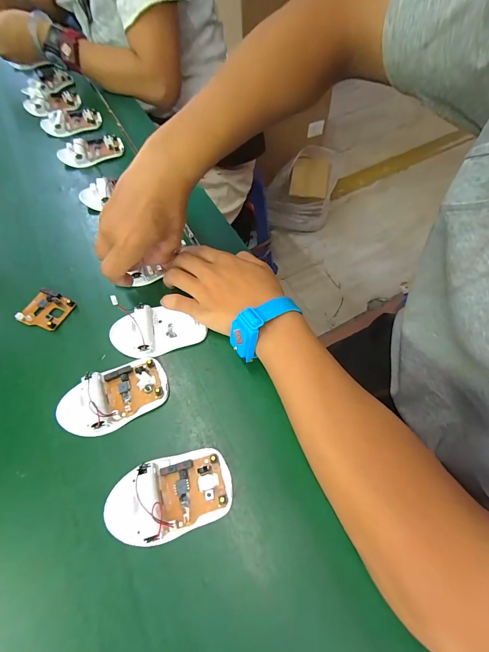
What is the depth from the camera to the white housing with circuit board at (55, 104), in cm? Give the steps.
Edge pixels: (25, 110), (80, 98)
Actual span across the line of sight ≈ 10.3 cm
Span in pixels = √((80 − 25)² + (110 − 98)²) = 56 px
Focal length ≈ 300 px
Depth = focal length × actual span / span in pixels = 300 × 10.3 / 56 = 55.2 cm
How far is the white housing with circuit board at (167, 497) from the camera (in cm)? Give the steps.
Edge pixels: (105, 526), (229, 470)
Actual span across the line of sight ≈ 10.7 cm
Span in pixels = √((229 − 105)² + (526 − 470)²) = 136 px
Depth = focal length × actual span / span in pixels = 300 × 10.7 / 136 = 23.6 cm
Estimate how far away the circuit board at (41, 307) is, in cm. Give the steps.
Edge pixels: (14, 317), (75, 304)
Actual span across the line of sight ≈ 7.0 cm
Span in pixels = √((75 − 14)² + (317 − 304)²) = 62 px
Depth = focal length × actual span / span in pixels = 300 × 7.0 / 62 = 33.9 cm
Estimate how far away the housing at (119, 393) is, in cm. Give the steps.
Edge pixels: (58, 424), (164, 371)
Actual span across the line of sight ≈ 11.1 cm
Span in pixels = √((164 − 58)² + (424 − 371)²) = 119 px
Depth = focal length × actual span / span in pixels = 300 × 11.1 / 119 = 28.0 cm
